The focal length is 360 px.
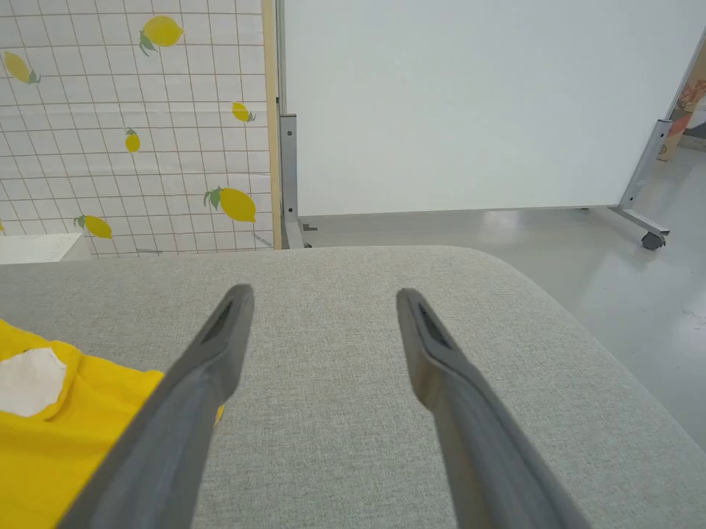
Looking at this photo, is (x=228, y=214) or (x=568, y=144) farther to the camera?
(x=568, y=144)

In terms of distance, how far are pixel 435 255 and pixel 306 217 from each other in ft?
2.313

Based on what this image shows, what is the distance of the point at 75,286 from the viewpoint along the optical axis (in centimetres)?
30.6

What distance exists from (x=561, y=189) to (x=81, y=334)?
1319 mm

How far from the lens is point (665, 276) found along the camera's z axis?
3.456 feet

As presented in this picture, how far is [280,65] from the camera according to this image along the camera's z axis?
80.7cm

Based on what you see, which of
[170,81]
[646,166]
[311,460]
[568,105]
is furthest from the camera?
[646,166]

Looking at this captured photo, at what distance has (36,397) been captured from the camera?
19.7 centimetres

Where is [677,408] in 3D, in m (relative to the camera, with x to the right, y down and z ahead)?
(0.582, 0.260, 0.694)

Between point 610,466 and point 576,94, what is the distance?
109.5cm

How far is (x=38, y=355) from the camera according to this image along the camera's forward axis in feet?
0.697

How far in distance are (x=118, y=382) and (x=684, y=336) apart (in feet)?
3.577

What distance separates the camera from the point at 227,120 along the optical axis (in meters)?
0.711

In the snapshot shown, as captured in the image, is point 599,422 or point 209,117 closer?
point 599,422

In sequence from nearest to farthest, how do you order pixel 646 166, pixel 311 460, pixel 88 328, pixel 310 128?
pixel 311 460 → pixel 88 328 → pixel 310 128 → pixel 646 166

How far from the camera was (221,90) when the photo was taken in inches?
26.72

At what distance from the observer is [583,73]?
101.4 centimetres

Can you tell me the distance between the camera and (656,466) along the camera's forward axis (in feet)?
0.799

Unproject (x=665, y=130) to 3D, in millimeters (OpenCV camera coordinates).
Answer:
(934, -403, 1154)

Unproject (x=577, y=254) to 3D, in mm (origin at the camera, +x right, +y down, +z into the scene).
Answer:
(651, -29, 1127)

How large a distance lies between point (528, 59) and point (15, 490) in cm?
119.6

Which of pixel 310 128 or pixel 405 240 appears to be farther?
pixel 405 240

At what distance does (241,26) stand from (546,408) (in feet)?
2.392
